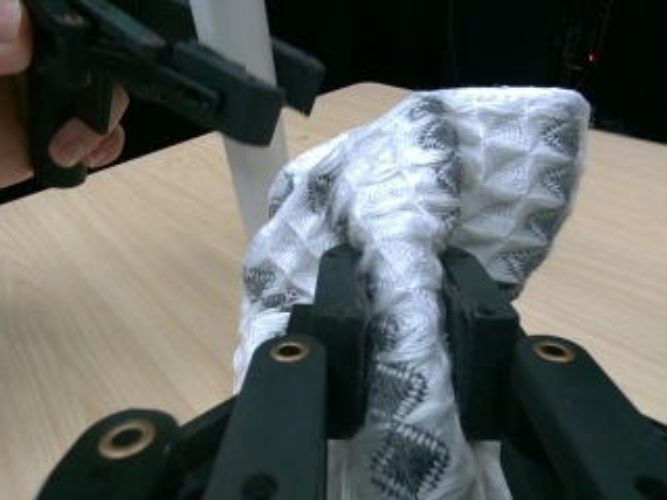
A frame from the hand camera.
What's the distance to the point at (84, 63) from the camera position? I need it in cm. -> Estimated at 14.5 cm.
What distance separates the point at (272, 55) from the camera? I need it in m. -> The camera is 0.183 m from the point at (272, 55).
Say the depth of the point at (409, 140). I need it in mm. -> I'd estimate 96 mm.
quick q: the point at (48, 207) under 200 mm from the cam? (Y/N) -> N
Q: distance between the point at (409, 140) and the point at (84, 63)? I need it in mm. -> Estimated: 111 mm.
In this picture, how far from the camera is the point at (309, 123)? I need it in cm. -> About 56.7 cm from the camera.
